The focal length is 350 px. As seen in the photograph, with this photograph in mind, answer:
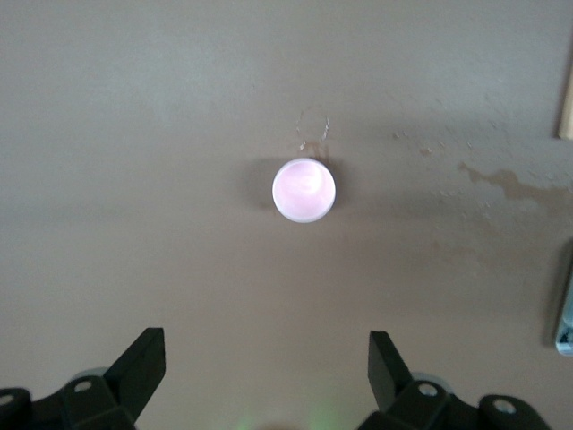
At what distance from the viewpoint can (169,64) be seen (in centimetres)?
45.7

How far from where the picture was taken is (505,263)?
1.778 ft

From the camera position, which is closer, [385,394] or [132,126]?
[385,394]

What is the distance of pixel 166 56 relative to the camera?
1.492 ft

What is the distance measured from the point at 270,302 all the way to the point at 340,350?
0.500 ft

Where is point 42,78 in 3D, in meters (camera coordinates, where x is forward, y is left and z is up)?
(0.464, 0.333, 0.190)

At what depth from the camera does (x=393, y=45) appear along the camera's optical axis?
0.447 m

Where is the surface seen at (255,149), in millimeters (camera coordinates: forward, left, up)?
(492, 48, 99)

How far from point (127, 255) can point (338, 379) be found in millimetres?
419

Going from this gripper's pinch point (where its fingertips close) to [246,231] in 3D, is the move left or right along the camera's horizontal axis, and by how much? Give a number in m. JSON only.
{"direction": "left", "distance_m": 0.055}

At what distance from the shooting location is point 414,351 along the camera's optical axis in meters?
0.597

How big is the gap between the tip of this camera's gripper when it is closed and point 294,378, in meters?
0.505

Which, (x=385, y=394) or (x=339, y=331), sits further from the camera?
(x=339, y=331)

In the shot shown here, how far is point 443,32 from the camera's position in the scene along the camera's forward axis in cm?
44.1

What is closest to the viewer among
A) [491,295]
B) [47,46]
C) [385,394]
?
[385,394]

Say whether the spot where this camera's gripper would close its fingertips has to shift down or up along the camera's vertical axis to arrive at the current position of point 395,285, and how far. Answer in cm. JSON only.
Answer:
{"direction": "down", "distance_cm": 4.4}

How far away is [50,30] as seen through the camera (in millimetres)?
447

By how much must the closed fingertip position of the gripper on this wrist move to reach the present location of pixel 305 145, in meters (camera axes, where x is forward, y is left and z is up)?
(0.325, -0.033, 0.165)

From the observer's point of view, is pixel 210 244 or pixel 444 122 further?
pixel 210 244

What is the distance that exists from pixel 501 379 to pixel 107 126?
76.8 centimetres

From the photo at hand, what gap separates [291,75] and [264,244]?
245 millimetres

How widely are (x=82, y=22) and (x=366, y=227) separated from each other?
1.555 feet

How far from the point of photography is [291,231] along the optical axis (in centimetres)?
53.0

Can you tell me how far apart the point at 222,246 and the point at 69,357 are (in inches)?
14.08

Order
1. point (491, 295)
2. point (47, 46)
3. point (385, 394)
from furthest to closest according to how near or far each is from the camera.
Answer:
point (491, 295) > point (47, 46) > point (385, 394)

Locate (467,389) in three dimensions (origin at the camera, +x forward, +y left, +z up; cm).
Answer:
(62.1, -32.2, -30.8)

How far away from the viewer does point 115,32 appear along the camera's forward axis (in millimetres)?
446
